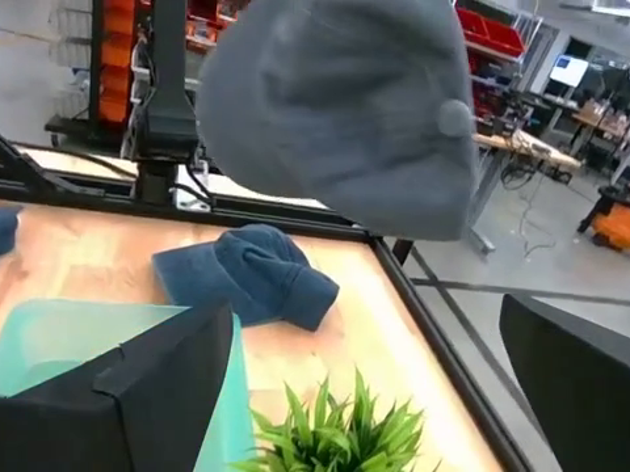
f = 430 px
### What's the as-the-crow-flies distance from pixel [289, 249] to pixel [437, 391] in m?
0.25 m

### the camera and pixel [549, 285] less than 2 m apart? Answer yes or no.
no

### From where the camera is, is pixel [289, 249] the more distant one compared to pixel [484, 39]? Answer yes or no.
no

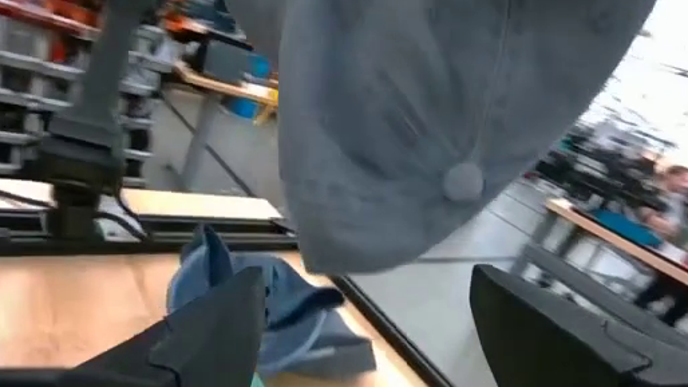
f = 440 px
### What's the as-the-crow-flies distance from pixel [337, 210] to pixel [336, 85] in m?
0.05 m

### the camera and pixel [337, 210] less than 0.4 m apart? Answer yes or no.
yes

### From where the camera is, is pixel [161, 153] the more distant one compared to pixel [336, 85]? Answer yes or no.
yes

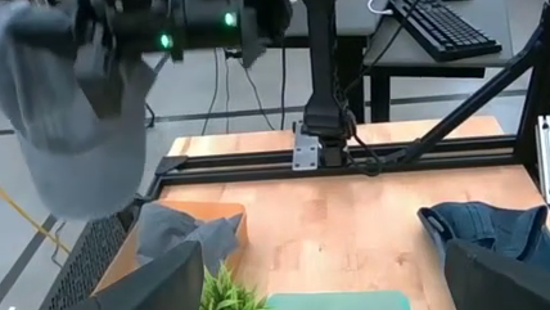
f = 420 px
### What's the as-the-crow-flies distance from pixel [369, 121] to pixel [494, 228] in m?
0.67 m

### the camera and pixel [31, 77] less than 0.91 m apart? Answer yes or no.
yes

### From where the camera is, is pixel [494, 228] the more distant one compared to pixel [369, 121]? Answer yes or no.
no

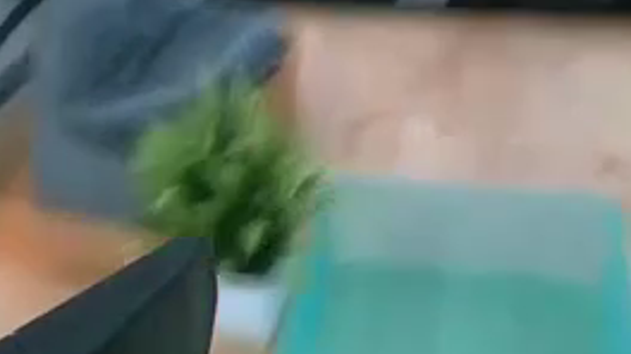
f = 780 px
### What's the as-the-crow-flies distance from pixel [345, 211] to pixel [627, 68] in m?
0.34 m

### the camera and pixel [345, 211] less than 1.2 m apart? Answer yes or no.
yes

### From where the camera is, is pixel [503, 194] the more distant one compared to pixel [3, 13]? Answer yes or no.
no

